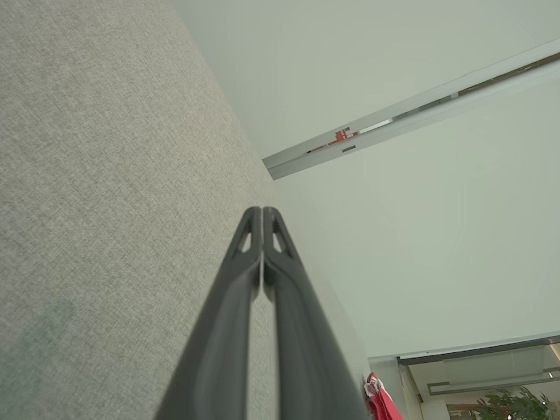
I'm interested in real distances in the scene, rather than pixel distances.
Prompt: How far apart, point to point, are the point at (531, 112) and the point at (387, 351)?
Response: Roughly 1022 mm in a straight line.

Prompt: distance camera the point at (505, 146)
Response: Its depth is about 715 mm.

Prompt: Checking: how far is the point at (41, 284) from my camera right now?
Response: 125 mm.

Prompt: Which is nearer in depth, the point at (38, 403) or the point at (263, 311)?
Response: I'd say the point at (38, 403).

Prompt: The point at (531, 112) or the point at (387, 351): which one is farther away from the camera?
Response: The point at (387, 351), by depth.

